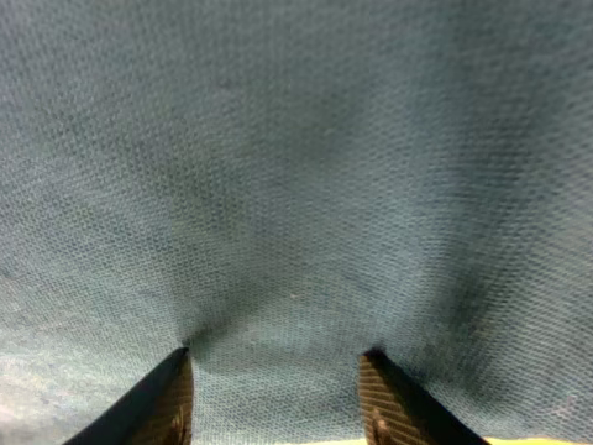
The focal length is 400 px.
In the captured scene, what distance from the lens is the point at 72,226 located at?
0.227 feet

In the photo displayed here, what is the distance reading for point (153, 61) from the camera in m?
0.05

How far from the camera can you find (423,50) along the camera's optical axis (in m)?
0.04

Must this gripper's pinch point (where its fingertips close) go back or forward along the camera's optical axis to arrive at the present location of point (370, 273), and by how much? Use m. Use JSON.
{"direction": "back", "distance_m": 0.026}

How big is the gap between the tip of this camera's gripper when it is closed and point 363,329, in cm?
2.5

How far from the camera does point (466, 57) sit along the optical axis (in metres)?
0.04

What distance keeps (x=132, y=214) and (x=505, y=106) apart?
2.18 inches

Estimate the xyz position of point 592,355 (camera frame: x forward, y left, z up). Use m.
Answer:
(0.073, -0.053, -0.024)

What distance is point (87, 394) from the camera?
12.3 centimetres

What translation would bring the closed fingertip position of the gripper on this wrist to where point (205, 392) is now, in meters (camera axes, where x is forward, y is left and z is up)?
(0.015, 0.023, -0.013)

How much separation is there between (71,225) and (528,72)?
0.07 metres

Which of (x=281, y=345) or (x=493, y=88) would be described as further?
(x=281, y=345)

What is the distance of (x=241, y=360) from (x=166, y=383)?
0.03m

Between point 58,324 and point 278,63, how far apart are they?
8.5 cm

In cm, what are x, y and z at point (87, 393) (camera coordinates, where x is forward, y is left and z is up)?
(12.2, 6.5, -5.3)

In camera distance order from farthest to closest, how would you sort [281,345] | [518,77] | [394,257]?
[281,345]
[394,257]
[518,77]

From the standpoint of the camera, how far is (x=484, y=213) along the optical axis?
0.06m

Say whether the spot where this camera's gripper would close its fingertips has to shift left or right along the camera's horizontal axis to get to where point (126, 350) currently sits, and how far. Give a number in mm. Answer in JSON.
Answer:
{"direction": "left", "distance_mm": 40}

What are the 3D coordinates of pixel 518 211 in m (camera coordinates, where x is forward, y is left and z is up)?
(0.057, -0.031, 0.001)

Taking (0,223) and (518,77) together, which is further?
(0,223)

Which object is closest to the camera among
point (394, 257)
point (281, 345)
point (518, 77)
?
point (518, 77)

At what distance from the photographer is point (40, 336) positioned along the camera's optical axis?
0.326 feet

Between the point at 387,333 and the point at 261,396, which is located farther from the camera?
the point at 261,396

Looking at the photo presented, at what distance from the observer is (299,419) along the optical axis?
0.11 m

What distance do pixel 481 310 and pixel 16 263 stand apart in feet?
0.29

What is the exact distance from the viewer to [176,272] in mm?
74
